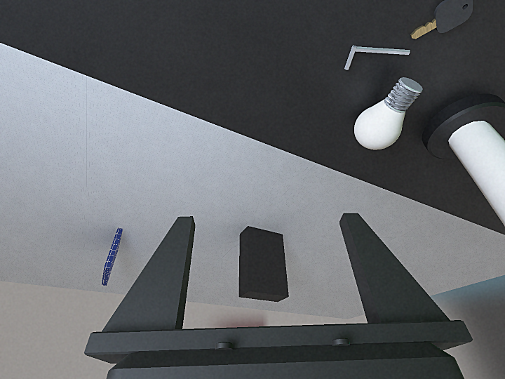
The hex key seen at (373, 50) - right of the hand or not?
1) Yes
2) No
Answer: 1)
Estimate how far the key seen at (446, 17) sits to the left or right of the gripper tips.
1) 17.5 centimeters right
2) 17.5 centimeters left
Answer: 1)
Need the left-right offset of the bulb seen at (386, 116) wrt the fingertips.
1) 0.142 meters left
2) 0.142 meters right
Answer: 2)
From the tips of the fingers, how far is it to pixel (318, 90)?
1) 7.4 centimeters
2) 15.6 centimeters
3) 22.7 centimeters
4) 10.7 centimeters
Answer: 3)
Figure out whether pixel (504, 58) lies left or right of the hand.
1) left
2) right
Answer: 2)
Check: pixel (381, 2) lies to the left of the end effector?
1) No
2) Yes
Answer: 1)
